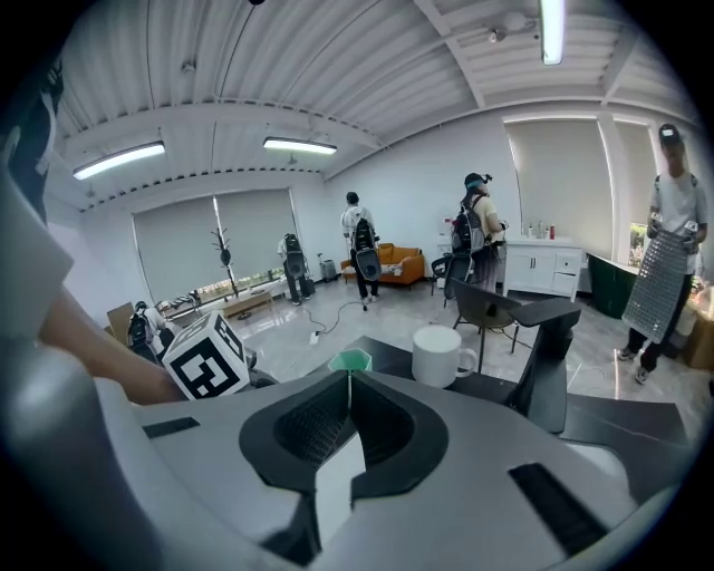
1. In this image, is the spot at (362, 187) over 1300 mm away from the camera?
yes
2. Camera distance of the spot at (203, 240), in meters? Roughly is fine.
around 2.63 m
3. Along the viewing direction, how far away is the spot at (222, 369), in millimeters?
around 122 mm
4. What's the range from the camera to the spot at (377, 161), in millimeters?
around 2906 mm
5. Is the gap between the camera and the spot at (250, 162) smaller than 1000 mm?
no
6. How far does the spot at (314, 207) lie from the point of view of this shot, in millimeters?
around 3894 mm
